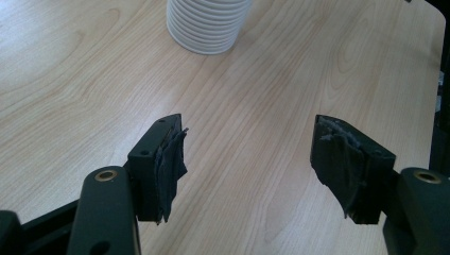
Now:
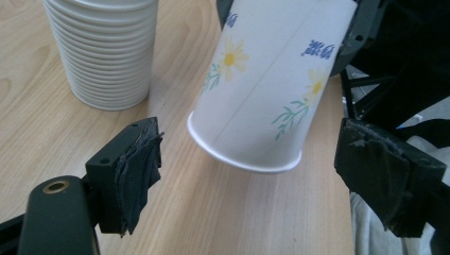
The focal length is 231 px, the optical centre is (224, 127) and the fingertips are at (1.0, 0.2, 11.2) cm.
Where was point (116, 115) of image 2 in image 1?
[202, 59]
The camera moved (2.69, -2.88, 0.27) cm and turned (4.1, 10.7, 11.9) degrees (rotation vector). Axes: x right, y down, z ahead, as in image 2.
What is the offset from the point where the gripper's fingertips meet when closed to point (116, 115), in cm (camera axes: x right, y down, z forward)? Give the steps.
Same point in image 1: (202, 59)
Lens distortion: small
Without the rotation = (202, 59) rotated by (-4.1, -10.7, -11.9) degrees = (146, 85)
Disparity in x = 146 - 116 = 30 px
Pixels from centre = 146 - 224 = -78 px
Depth = (focal length × move right - pixels from centre × move ahead) / disparity = (231 × 2.69 - (-78) × 0.27) / 30 = (621.39 - (-21.06)) / 30 = 642.45 / 30 = 21.4 cm
Right of the camera = (x - centre x) × depth / focal length = (116 - 224) × 21.4 / 231 = -10.0 cm
Down from the camera = (y - centre y) × depth / focal length = (115 - 127) × 21.4 / 231 = -1.1 cm
Offset = (right, down, depth) - fingertips = (-10.0, -1.1, 21.4) - (1.0, 0.2, 11.2) = (-11.0, -1.3, 10.2) cm
Between the fingers? no
